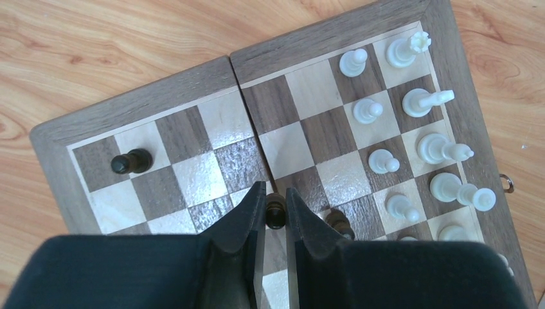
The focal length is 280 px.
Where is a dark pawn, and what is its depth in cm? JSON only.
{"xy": [135, 162], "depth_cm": 16.4}
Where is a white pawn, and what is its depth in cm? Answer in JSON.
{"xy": [355, 57], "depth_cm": 15.5}
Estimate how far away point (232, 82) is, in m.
0.18
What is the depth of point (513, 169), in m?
0.21
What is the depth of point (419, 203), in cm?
18.5
